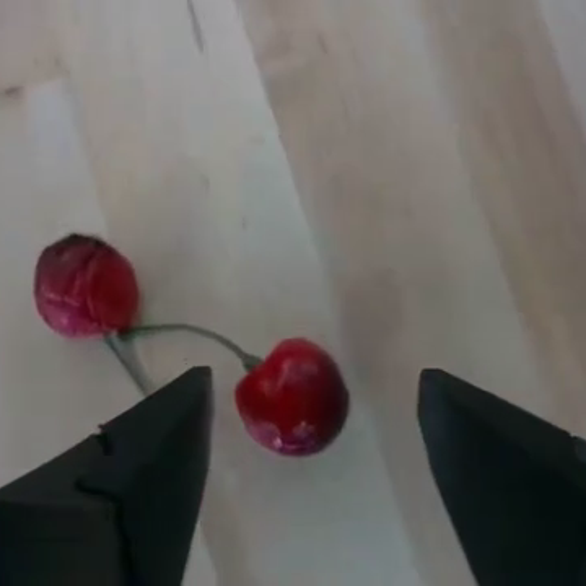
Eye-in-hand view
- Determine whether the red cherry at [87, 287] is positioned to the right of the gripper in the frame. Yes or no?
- No
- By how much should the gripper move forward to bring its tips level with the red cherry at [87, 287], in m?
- 0.008 m along the approach axis.
